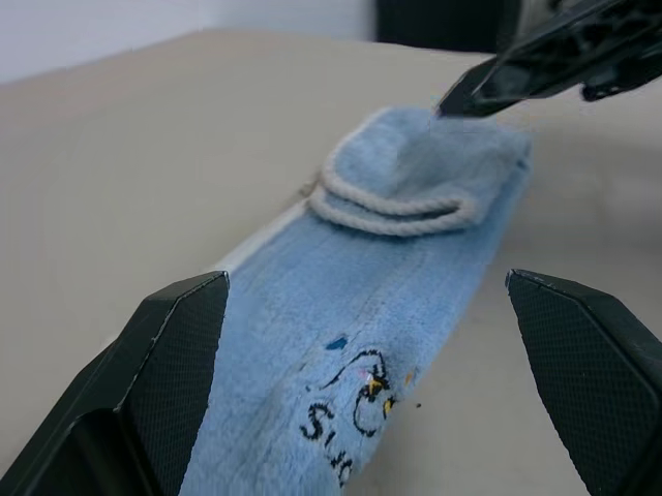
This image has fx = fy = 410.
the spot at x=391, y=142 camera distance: 28.1 centimetres
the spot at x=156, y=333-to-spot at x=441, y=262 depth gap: 12.9 centimetres
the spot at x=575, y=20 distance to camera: 15.5 centimetres
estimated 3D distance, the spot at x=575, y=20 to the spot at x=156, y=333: 18.3 centimetres
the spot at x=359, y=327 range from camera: 16.3 centimetres
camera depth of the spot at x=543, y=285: 8.8 centimetres
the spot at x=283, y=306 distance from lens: 17.7 centimetres
